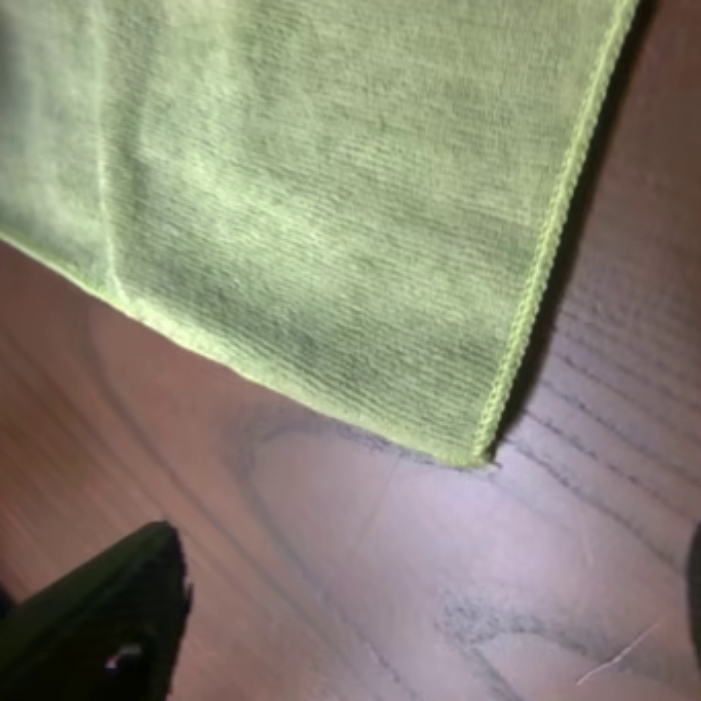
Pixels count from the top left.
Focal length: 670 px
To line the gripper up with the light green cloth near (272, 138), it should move 4.7 cm to the left and 4.0 cm up.
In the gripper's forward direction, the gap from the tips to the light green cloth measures 13.4 cm.
